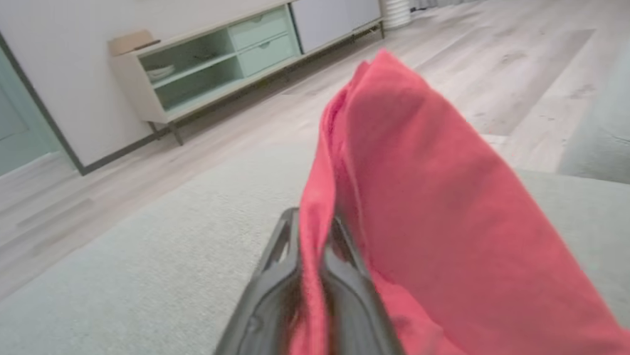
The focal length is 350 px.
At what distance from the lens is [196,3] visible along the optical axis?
210.8 centimetres

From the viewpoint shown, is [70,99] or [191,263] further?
[70,99]

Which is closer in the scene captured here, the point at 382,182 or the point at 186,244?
the point at 382,182

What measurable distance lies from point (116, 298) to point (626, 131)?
548 millimetres

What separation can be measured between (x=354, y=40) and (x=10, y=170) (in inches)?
110.16

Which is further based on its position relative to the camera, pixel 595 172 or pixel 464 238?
pixel 595 172

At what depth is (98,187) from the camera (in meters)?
1.70

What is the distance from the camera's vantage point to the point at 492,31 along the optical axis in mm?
2199

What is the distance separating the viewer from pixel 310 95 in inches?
81.11

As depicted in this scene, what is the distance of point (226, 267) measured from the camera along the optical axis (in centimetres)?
28.6

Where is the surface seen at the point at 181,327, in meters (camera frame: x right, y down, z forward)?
(-0.095, 0.107, 0.243)

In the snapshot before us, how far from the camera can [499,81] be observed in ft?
4.86

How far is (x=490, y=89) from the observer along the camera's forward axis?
142.6 centimetres

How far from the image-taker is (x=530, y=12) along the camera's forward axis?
2.37 metres

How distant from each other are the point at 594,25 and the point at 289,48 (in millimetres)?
1650

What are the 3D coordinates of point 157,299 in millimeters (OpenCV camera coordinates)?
(-128, 99, 278)

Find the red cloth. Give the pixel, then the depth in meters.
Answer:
(421, 189), 0.106 meters

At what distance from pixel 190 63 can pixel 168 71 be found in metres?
0.15
